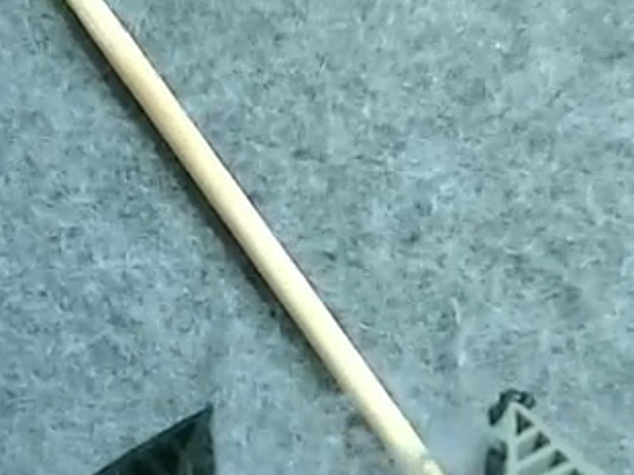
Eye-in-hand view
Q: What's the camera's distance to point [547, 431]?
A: approximately 0.123 m
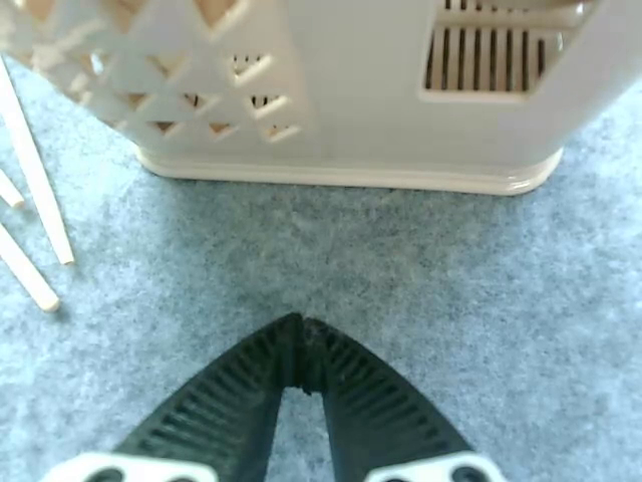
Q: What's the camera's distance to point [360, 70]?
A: approximately 0.087 m
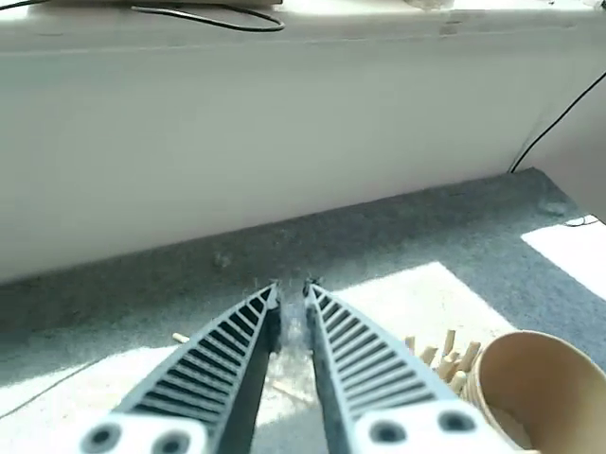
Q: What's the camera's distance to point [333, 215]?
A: approximately 0.577 m
